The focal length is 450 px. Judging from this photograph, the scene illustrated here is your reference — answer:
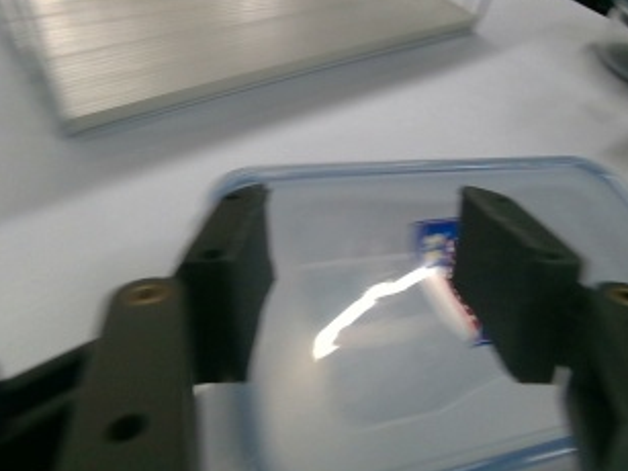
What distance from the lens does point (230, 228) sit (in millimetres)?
91

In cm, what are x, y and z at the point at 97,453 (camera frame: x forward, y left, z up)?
(4.9, 2.3, -2.3)

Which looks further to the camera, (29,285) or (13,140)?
(13,140)

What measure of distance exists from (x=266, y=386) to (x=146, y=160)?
0.150 meters

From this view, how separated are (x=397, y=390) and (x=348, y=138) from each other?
0.173 metres

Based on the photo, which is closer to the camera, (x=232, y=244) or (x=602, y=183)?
(x=232, y=244)

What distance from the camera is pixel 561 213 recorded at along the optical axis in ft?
0.946

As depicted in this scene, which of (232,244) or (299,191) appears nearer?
(232,244)

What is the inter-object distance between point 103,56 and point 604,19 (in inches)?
22.75

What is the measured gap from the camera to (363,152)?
0.295 m

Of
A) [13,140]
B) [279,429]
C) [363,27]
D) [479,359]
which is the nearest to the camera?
[279,429]

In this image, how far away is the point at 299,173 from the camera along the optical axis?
273 millimetres

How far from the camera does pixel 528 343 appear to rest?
82mm

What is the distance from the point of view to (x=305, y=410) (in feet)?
0.598

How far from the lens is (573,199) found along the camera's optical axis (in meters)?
0.300

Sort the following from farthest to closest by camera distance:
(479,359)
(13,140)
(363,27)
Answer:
1. (363,27)
2. (13,140)
3. (479,359)

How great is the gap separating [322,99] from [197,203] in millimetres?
136

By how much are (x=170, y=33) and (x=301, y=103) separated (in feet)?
0.355

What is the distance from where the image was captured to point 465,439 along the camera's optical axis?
0.184 metres

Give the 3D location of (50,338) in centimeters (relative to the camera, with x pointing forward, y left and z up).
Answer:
(18.6, 10.8, -4.2)

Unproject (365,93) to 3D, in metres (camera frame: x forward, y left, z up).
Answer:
(0.341, -0.040, 0.110)

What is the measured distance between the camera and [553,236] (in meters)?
0.084

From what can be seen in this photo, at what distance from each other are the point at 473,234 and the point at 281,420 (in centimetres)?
11.8
